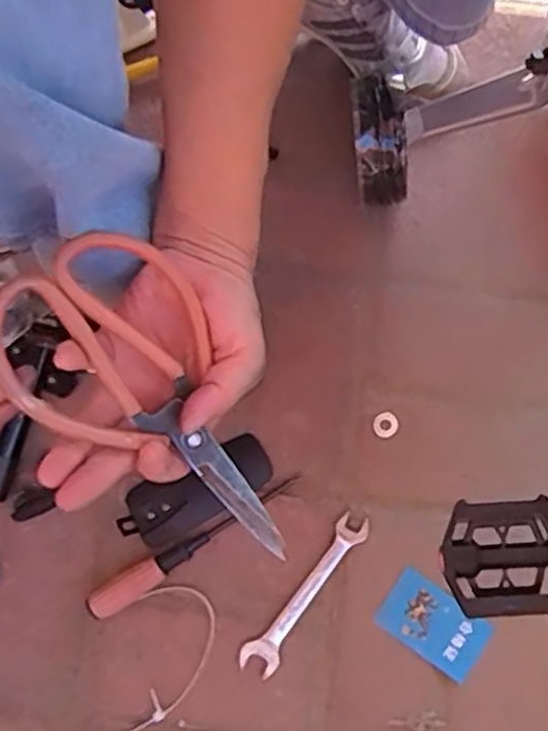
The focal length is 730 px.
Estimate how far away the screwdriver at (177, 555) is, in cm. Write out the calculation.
Opposite edges: (94, 618), (295, 474)
True span parallel to the image plane ≈ 21.4 cm
Apparent span = √((295 - 94)² + (618 - 474)²) = 247 px
Distance from the camera = focal length · true span / apparent span = 730 · 21.4 / 247 = 63.2 cm
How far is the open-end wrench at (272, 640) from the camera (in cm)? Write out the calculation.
Opposite edges: (361, 512), (242, 668)
True span parallel to the image plane ≈ 16.6 cm
Apparent span = √((361 - 242)² + (668 - 512)²) = 196 px
Distance from the camera = focal length · true span / apparent span = 730 · 16.6 / 196 = 61.8 cm
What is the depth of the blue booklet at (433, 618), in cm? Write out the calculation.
Opposite edges: (388, 592), (479, 658)
True span parallel to the image plane ≈ 9.6 cm
Apparent span = √((479 - 388)² + (658 - 592)²) = 112 px
Distance from the camera = focal length · true span / apparent span = 730 · 9.6 / 112 = 62.6 cm
